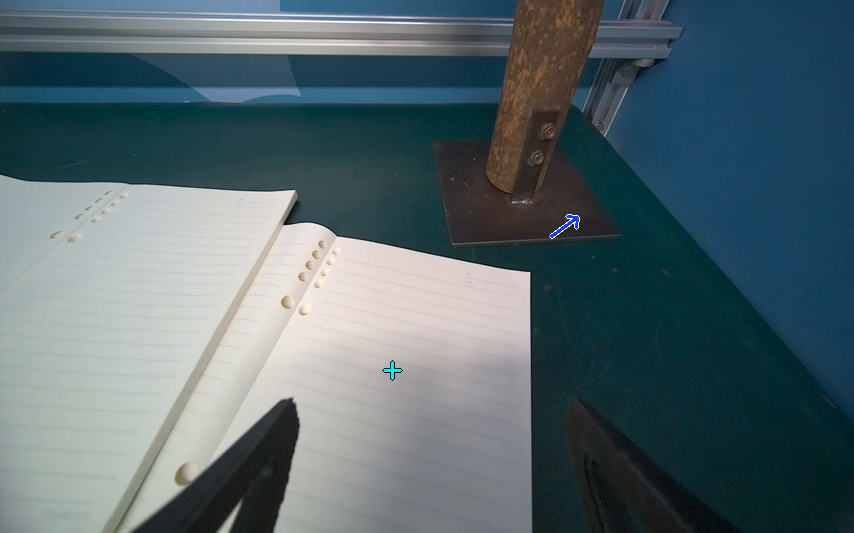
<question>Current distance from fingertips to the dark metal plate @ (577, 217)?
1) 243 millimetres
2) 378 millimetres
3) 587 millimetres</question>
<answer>1) 243 millimetres</answer>
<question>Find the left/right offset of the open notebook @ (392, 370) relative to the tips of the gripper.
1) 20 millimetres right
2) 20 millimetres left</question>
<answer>2) 20 millimetres left</answer>
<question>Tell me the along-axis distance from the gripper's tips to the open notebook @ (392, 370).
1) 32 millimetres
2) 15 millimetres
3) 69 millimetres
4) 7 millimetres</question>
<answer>3) 69 millimetres</answer>
